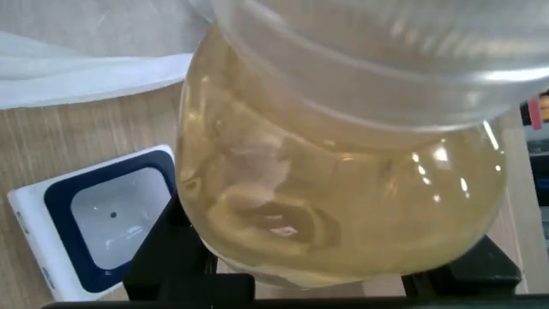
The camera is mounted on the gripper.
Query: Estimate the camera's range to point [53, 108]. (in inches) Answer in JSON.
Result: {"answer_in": 9.5}
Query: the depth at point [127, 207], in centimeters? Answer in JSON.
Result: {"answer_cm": 22.1}
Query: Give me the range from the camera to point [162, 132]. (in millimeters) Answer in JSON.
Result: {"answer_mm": 298}
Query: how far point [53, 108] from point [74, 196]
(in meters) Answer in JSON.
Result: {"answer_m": 0.097}
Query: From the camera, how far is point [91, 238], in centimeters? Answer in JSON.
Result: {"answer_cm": 20.1}
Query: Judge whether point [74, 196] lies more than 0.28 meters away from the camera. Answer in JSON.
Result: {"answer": false}
